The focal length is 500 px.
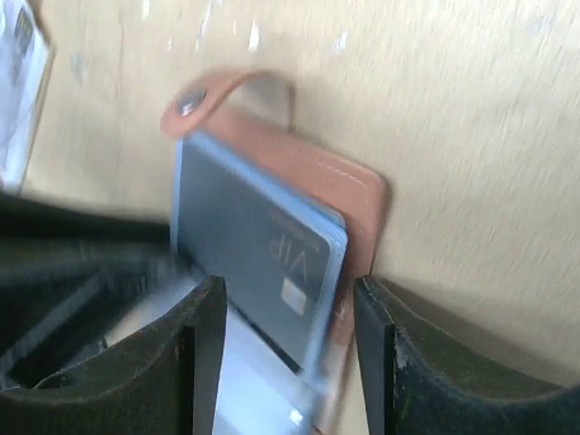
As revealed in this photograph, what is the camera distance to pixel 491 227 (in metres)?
0.119

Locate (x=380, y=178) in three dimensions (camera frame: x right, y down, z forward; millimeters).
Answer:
(25, -11, 140)

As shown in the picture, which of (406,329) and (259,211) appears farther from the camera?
(259,211)

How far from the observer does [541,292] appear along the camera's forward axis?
11.4 cm

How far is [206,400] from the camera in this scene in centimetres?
11.3

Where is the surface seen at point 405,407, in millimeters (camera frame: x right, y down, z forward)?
(19, 31, 80)

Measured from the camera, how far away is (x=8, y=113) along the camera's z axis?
36.0cm

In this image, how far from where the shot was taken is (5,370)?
0.181 meters

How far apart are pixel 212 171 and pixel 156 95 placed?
0.058 metres

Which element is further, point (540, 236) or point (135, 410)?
point (540, 236)

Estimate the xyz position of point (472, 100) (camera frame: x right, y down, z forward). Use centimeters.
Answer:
(4.2, -2.7, 11.6)

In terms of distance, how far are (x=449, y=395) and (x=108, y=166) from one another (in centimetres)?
24.7

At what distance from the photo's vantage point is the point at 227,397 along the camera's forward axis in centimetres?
22.0

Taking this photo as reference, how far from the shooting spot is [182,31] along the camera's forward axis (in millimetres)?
194

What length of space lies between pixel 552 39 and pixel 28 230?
18.4 cm

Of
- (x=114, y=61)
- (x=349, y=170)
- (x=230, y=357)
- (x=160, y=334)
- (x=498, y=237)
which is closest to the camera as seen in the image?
(x=160, y=334)

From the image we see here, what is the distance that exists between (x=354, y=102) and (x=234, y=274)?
81 mm

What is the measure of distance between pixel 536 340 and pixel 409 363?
0.052 meters

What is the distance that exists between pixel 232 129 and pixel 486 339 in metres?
0.111

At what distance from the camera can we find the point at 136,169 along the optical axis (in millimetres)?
248

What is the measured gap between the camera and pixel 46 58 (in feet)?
0.963

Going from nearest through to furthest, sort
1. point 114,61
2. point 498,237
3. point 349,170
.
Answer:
1. point 498,237
2. point 349,170
3. point 114,61

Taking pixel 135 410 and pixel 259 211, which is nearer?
pixel 135 410
